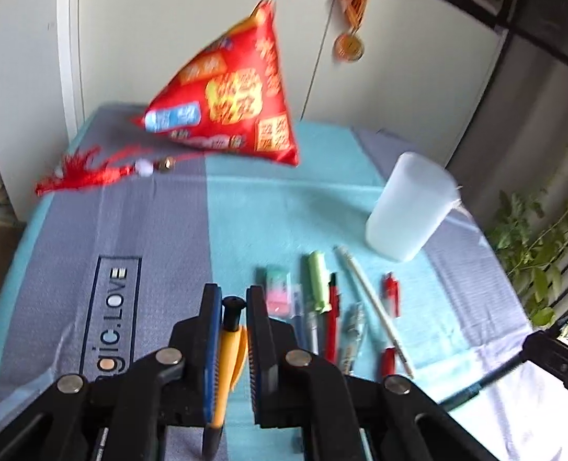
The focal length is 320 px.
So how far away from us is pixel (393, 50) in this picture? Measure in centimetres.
Somewhere near 64.4 cm.

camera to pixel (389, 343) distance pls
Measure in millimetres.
267 mm or so.

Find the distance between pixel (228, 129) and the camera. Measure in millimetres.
Approximately 342 mm.

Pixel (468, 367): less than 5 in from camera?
No

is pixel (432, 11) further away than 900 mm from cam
No

